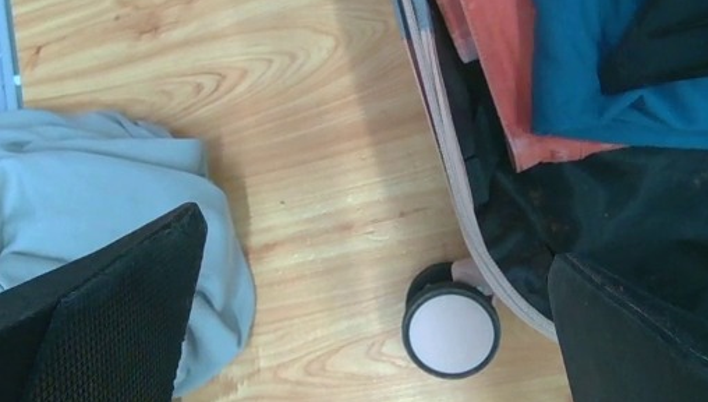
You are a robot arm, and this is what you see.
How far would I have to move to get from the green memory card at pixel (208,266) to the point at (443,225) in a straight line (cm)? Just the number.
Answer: no green memory card in this image
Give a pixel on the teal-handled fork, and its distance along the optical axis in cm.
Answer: not visible
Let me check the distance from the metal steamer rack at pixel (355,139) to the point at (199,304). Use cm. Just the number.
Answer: no metal steamer rack in this image
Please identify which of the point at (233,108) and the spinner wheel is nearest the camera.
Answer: spinner wheel
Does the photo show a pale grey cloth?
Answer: yes
